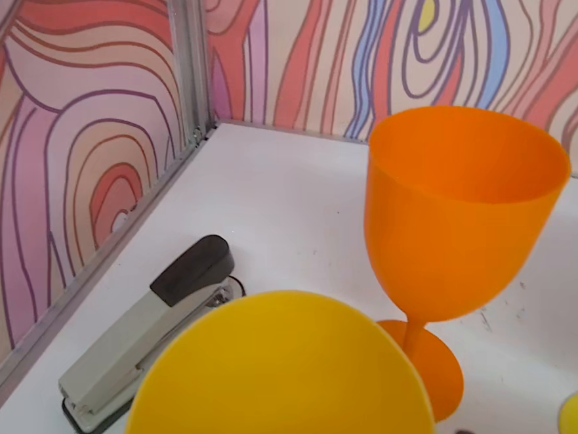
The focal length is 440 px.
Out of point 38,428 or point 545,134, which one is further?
point 38,428

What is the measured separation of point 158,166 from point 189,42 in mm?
152

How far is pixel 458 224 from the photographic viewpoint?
0.198 m

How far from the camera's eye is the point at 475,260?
210mm

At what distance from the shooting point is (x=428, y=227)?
20.5 cm

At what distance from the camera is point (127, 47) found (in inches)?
17.69

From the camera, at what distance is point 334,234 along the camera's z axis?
1.407 feet

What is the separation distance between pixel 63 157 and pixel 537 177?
365 mm

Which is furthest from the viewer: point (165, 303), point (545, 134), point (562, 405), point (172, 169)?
point (172, 169)

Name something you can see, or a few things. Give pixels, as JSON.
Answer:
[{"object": "orange glass", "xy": [462, 209]}]

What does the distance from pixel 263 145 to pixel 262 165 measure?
4.2 cm

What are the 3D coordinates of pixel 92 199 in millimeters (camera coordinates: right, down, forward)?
(-211, -18, 440)

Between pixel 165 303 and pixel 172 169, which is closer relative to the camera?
pixel 165 303

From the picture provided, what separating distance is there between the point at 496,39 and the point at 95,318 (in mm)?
464

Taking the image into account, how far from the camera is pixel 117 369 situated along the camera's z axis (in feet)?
0.896

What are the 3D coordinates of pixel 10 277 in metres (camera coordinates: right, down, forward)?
(-0.245, 0.049, 0.350)

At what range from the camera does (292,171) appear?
50.1 cm

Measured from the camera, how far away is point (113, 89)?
438mm
